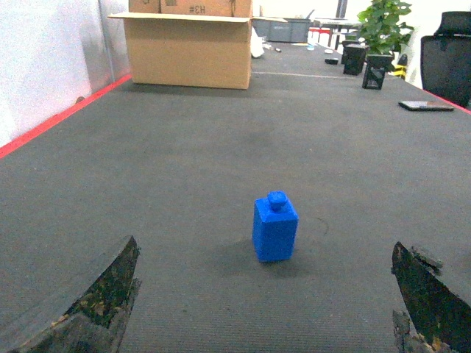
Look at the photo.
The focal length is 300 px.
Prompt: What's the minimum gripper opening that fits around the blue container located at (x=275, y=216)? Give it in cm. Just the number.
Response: 5.7

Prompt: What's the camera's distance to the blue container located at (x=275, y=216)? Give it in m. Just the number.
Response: 0.358

